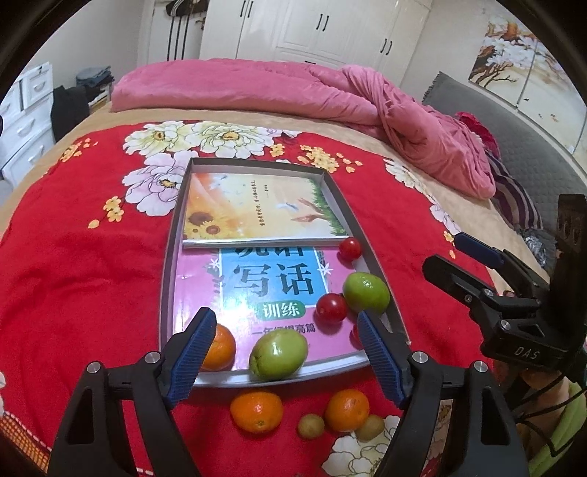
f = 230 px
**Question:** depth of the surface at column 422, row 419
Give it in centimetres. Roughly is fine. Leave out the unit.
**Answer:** 4

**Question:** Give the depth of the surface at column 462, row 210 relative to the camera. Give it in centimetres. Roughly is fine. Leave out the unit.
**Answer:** 51

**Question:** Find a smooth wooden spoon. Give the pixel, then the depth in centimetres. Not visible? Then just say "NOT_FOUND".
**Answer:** NOT_FOUND

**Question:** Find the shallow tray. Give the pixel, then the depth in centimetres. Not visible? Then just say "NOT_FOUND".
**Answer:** column 167, row 279, 18 centimetres

